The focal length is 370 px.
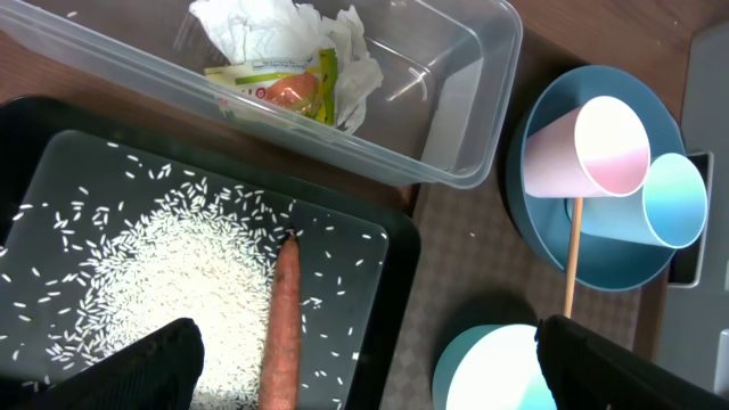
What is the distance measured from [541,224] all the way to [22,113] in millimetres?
398

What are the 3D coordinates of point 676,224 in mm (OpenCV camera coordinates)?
(261, 16, 309)

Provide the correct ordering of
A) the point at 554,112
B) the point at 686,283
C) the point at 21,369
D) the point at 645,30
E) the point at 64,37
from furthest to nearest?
the point at 645,30
the point at 686,283
the point at 554,112
the point at 21,369
the point at 64,37

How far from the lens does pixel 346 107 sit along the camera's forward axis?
0.252m

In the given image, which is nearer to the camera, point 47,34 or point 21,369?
point 47,34

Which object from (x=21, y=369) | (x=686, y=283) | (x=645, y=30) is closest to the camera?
(x=21, y=369)

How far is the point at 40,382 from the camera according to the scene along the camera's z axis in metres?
0.230

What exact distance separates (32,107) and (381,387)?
0.925ft

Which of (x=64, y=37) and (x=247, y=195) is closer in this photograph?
(x=64, y=37)

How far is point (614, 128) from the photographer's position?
0.949 ft

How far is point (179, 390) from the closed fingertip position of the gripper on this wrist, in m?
0.046

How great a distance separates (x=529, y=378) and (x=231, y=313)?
26.1 centimetres

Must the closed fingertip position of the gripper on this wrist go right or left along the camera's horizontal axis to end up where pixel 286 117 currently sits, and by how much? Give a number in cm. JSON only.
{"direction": "left", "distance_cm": 4.2}

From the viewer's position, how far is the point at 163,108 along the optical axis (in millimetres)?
262

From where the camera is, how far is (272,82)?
0.237 metres

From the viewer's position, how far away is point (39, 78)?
0.791 ft

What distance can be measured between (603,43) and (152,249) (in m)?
0.481

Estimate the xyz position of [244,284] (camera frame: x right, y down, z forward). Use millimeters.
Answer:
(-89, 57, 268)

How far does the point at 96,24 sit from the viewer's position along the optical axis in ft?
0.823

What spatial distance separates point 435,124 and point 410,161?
0.112m

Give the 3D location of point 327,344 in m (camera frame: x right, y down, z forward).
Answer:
(-0.031, 0.107, 0.286)

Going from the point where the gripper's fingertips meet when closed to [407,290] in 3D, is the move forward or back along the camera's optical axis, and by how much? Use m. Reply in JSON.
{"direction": "forward", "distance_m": 0.180}

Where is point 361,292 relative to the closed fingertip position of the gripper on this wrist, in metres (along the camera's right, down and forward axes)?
(-0.003, 0.035, 0.201)

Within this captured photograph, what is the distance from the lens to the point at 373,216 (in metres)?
0.296

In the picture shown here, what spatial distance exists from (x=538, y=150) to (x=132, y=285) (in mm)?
324

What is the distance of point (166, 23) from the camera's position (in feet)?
0.867
